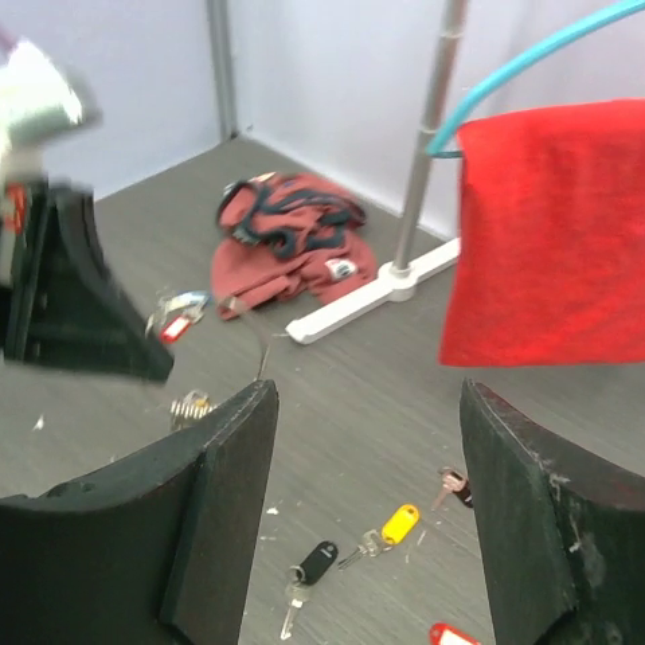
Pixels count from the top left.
In the camera view, which horizontal direction from the yellow-tagged key is the gripper in?
A: left
B: right
Answer:
A
Looking across the image horizontally, which side of the black key tag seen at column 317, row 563 are the gripper fingers on?
A: left
B: right
Answer:
B
Would going 0.03 metres forward leave the gripper's fingertips short of the black key tag?
A: No
B: Yes
Answer:
B
